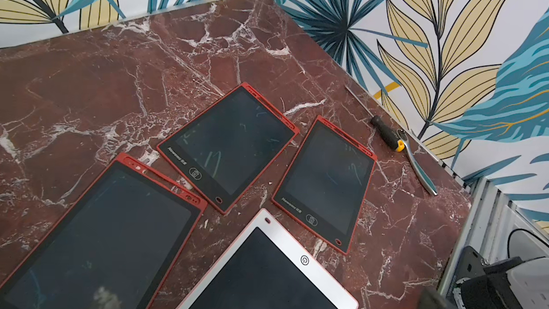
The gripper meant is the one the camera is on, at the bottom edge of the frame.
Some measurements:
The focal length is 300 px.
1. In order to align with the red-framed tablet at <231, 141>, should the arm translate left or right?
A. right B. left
B.
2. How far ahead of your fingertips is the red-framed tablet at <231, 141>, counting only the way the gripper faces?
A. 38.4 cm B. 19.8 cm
A.
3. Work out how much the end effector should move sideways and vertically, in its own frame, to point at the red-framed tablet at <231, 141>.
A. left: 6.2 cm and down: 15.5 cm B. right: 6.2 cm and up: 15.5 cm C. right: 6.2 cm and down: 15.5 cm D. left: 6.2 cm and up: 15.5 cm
A.
